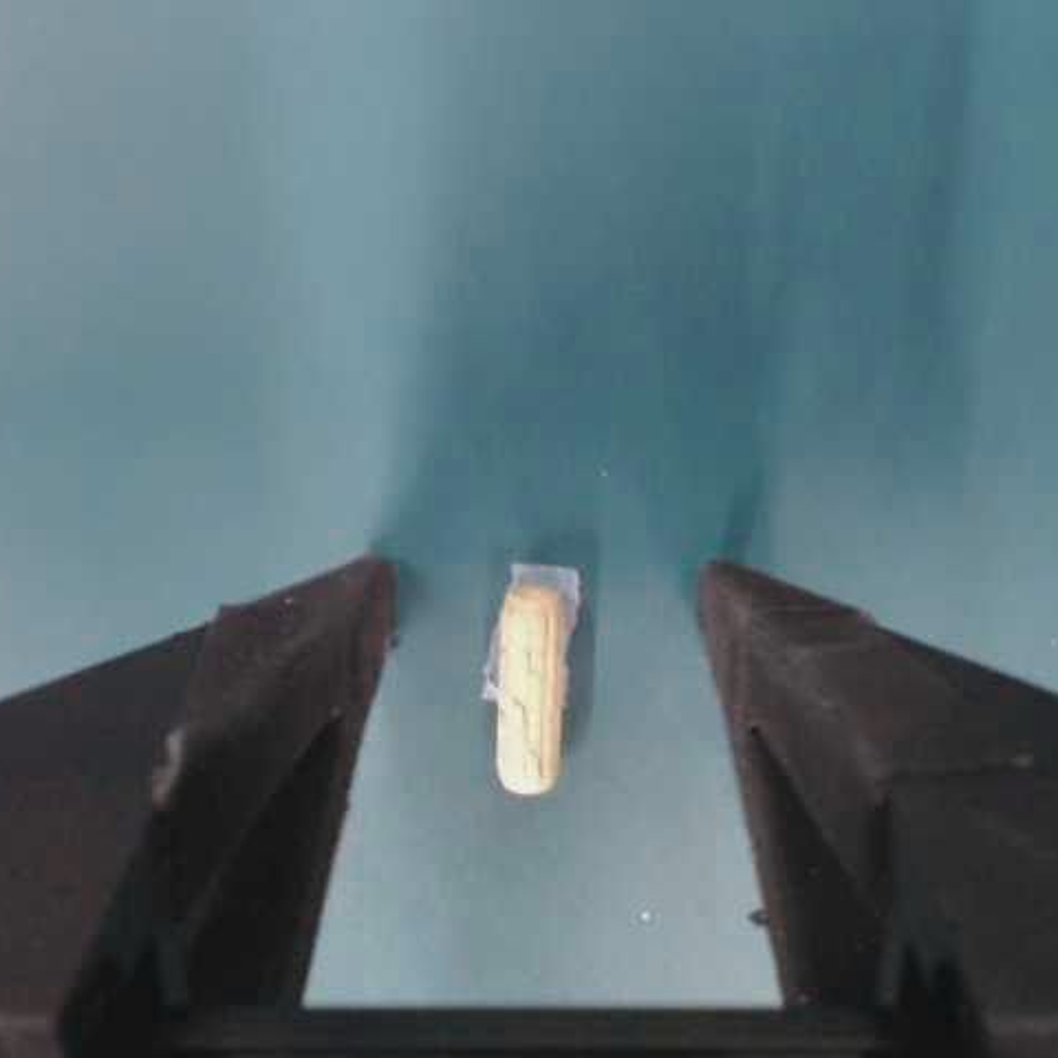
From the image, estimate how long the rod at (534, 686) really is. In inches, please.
approx. 1.2 in
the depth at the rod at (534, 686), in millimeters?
approx. 183 mm
